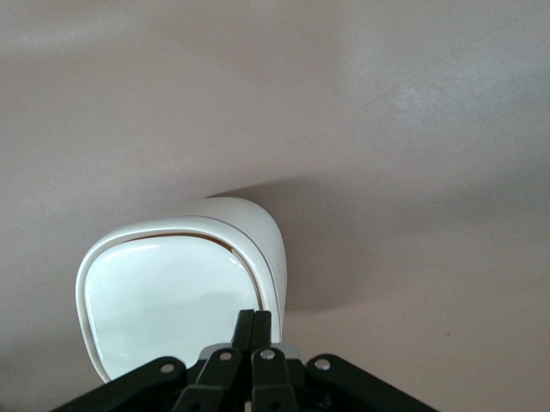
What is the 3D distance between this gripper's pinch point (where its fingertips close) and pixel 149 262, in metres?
0.08

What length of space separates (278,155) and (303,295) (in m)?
0.14

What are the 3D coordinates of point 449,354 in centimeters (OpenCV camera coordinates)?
(17.5, 15.2, 33.5)

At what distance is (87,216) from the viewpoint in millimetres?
353

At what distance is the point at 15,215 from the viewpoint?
363 millimetres

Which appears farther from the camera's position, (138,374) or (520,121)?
(520,121)

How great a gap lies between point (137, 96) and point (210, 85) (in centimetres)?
7.6

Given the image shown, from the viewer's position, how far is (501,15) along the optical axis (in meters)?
0.28

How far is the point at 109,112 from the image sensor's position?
0.33 meters

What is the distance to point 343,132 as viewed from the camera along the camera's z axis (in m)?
0.31

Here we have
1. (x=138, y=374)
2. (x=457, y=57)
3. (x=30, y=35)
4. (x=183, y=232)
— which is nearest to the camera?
(x=138, y=374)

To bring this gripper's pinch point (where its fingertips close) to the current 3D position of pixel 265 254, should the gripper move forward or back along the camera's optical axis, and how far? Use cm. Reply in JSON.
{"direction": "forward", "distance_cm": 6.3}

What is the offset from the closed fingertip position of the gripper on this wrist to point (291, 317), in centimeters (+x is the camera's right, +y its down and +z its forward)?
(2.3, 6.3, 19.2)

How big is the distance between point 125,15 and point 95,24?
0.03 metres

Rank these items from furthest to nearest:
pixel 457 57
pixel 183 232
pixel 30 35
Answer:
pixel 30 35
pixel 457 57
pixel 183 232

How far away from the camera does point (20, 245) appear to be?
36.9 centimetres

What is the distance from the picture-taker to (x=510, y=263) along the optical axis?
0.31 m

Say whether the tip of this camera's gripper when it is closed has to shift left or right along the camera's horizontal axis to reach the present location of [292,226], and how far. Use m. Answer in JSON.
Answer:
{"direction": "right", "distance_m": 0.023}

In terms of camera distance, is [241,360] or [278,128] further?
[278,128]

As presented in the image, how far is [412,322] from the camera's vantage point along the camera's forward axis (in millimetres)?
334

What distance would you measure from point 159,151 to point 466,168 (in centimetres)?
29.4

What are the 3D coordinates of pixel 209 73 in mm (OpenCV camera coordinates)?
(-66, -126, 312)

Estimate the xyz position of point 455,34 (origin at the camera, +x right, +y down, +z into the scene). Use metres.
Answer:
(0.153, -0.149, 0.284)

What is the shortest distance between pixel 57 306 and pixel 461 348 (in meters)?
0.44

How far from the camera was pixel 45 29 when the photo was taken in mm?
322

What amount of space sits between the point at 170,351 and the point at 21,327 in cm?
30.3

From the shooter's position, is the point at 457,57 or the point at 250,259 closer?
the point at 250,259
